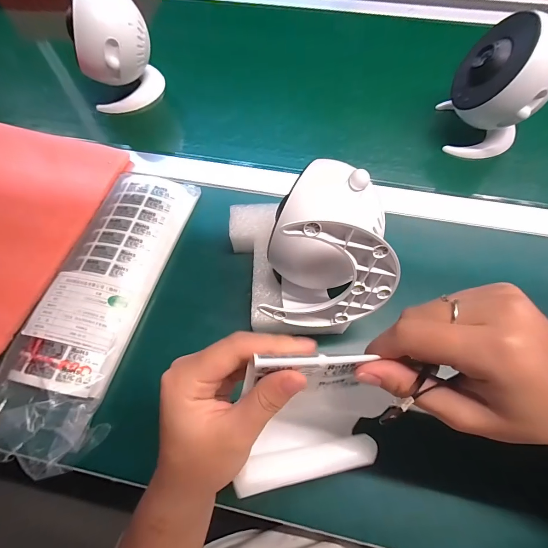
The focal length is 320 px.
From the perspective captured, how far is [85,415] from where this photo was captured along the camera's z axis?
30.4 cm

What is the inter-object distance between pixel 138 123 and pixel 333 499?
0.647 m

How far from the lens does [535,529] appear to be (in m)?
0.246

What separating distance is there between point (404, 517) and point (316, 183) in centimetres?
29.6

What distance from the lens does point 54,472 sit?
301mm

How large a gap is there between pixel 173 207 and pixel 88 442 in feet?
0.887

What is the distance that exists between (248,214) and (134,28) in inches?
12.46

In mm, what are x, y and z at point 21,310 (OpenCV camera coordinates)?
(-293, 44, 385)

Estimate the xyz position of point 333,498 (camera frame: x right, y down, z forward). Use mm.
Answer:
(55, 209, 280)

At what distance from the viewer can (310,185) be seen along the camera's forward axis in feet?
0.855

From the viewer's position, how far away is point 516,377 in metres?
0.125

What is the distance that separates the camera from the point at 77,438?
299 millimetres

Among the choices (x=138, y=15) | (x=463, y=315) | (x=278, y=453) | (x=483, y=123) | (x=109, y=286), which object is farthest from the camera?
(x=138, y=15)

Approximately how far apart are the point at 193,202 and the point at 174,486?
328 mm

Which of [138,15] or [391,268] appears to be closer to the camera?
[391,268]

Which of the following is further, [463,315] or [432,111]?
[432,111]

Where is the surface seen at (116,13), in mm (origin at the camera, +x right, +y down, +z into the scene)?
(-200, -332, 440)

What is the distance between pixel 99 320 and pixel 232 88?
46.2cm

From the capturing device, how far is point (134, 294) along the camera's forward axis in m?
0.361

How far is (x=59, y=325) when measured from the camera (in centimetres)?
33.1

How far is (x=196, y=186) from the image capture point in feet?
1.433

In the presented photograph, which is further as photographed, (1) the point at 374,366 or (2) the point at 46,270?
(2) the point at 46,270

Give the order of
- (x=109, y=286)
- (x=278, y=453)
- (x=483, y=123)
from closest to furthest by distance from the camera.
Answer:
(x=278, y=453)
(x=109, y=286)
(x=483, y=123)
